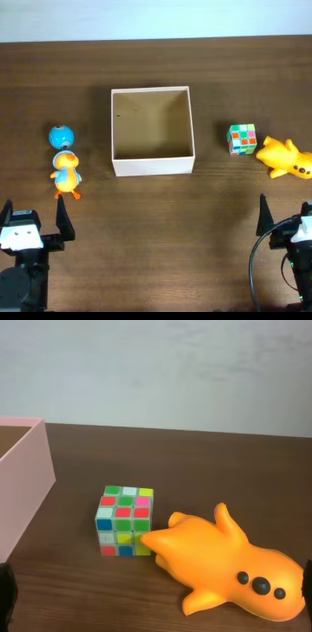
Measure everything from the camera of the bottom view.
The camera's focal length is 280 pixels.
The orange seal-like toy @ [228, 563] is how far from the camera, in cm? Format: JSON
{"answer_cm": 24.7}
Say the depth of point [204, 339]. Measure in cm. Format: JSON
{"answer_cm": 52.6}
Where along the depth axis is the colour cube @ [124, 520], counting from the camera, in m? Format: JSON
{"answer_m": 0.288}
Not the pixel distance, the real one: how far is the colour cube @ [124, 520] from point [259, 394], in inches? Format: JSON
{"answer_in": 16.9}
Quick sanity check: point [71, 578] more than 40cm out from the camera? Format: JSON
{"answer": false}
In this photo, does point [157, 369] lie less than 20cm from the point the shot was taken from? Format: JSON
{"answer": false}
